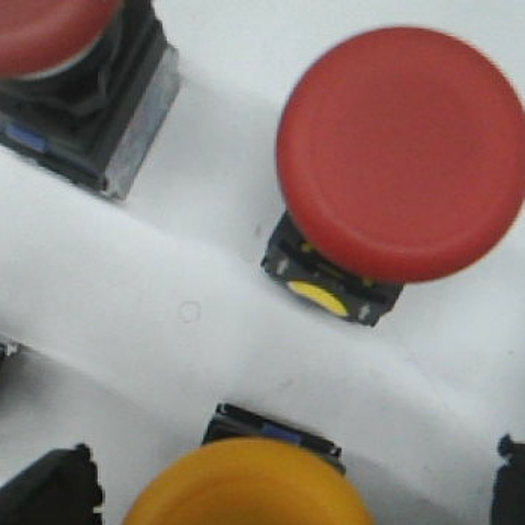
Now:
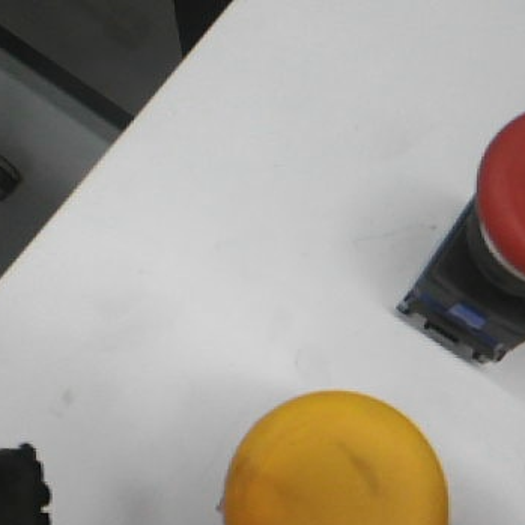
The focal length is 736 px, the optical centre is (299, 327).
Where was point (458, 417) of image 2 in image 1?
[99, 263]
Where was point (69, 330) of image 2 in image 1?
out of view
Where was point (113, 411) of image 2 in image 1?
out of view
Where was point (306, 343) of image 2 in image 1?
out of view
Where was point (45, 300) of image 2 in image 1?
out of view
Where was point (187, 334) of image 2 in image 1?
out of view
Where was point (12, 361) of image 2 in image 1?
out of view
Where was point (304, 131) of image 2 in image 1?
out of view
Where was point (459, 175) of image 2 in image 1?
out of view
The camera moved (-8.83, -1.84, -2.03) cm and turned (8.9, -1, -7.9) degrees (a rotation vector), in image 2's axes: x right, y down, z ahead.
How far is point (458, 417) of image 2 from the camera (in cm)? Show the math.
Match in image 1: (99, 263)
Lens distortion: small
Without the rotation = (99, 263) rotated by (-8.9, 1, 7.9) degrees = (116, 351)
Parallax in x = 116 - 458 = -342 px
Pixels from centre = 116 - 299 = -183 px
Depth = (focal length · move right - pixels from centre · move ahead) / parallax = (736 · (-8.83) - (-183) · (-2.03)) / (-342) = (-6498.88 - 371.49) / (-342) = -6870.37 / (-342) = 20.1 cm
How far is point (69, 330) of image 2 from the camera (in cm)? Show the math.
Match in image 1: out of view, so can't triangulate
Depth ≈ 20.0 cm
